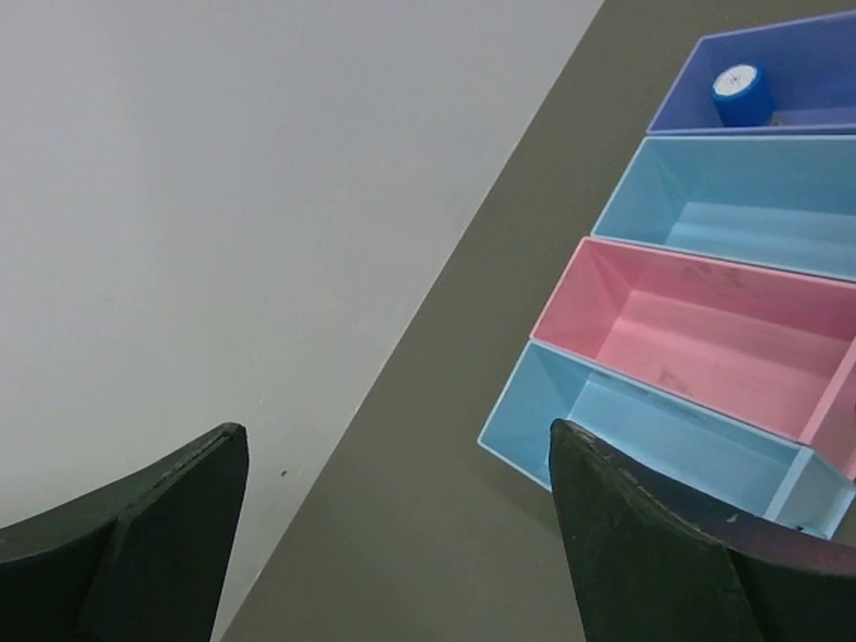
**Question:** how far sideways is the pink bin at (759,344) from the tool tip
Measure in centimetres.
**Answer:** 21.1 to the right

**Question:** how far sideways is the light-blue bin at (768,476) from the tool tip
Measure in centimetres.
**Answer:** 19.8 to the right

**Question:** How far ahead along the tool axis is the light-blue bin at (768,476) from the TCP in centimetres? Digits only.
**Answer:** 7.2

**Question:** How far does the TCP still need to travel forward to reach the level of the pink bin at (759,344) in centimetres? Digits only.
**Answer:** 14.5

